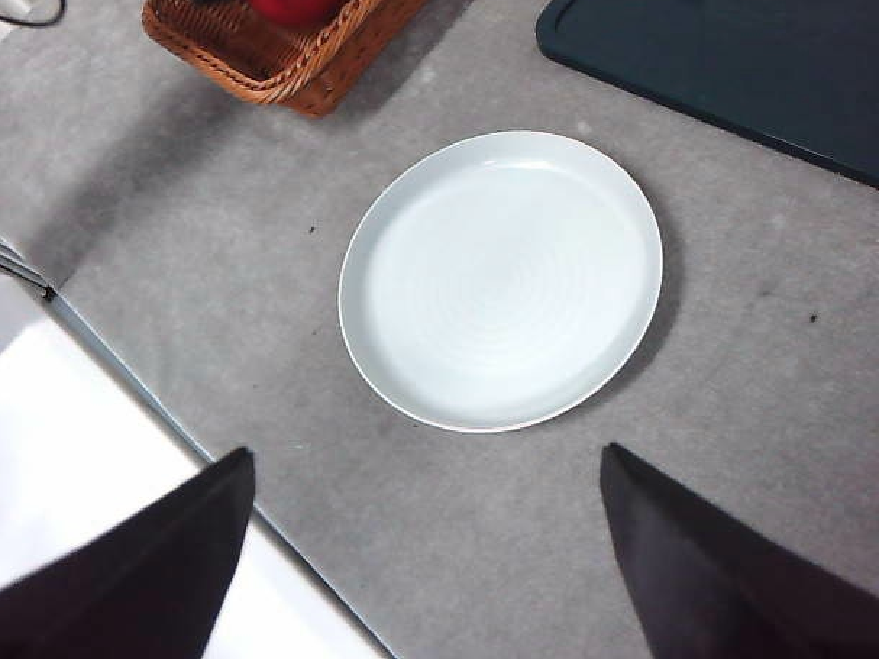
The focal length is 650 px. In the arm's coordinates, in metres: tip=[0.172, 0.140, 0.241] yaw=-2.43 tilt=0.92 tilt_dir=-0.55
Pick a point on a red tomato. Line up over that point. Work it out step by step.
Red tomato: at (291, 6)
Spot straight below the gripper: (598, 581)
Error right in the picture ~ -0.168 m
Error up in the picture ~ 0.390 m
Picture right, in the arm's axes = (cos(yaw), sin(yaw)) = (cos(-2.43), sin(-2.43)) = (-0.757, -0.653)
Picture up, in the arm's axes = (-sin(yaw), cos(yaw)) = (0.653, -0.757)
Move = error right * picture right + error up * picture up = -0.168 * (-0.757, -0.653) + 0.390 * (0.653, -0.757) = (0.382, -0.186) m
New position = tip + move = (0.172, 0.140) + (0.382, -0.186) = (0.554, -0.046) m
Distance to move = sqrt(0.382**2 + (-0.186)**2) = 0.425 m
Already lined up (within 0.02 m)? 0.425 >= 0.02, so no
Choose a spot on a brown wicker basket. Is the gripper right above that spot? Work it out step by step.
Brown wicker basket: at (336, 57)
Spot straight below the gripper: (598, 581)
Error right in the picture ~ -0.129 m
Error up in the picture ~ 0.327 m
Picture right, in the arm's axes = (cos(yaw), sin(yaw)) = (cos(-2.43), sin(-2.43)) = (-0.757, -0.653)
Picture up, in the arm's axes = (-sin(yaw), cos(yaw)) = (0.653, -0.757)
Move = error right * picture right + error up * picture up = -0.129 * (-0.757, -0.653) + 0.327 * (0.653, -0.757) = (0.311, -0.163) m
New position = tip + move = (0.172, 0.140) + (0.311, -0.163) = (0.483, -0.023) m
Distance to move = sqrt(0.311**2 + (-0.163)**2) = 0.351 m
Lined up (within 0.02 m)? 0.351 >= 0.02, so no
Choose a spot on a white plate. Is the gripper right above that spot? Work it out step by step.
White plate: at (504, 267)
Spot straight below the gripper: (598, 581)
Error right in the picture ~ -0.032 m
Error up in the picture ~ 0.169 m
Picture right, in the arm's axes = (cos(yaw), sin(yaw)) = (cos(-2.43), sin(-2.43)) = (-0.757, -0.653)
Picture up, in the arm's axes = (-sin(yaw), cos(yaw)) = (0.653, -0.757)
Move = error right * picture right + error up * picture up = -0.032 * (-0.757, -0.653) + 0.169 * (0.653, -0.757) = (0.135, -0.107) m
New position = tip + move = (0.172, 0.140) + (0.135, -0.107) = (0.307, 0.033) m
Distance to move = sqrt(0.135**2 + (-0.107)**2) = 0.172 m
Lined up (within 0.02 m)? 0.172 >= 0.02, so no
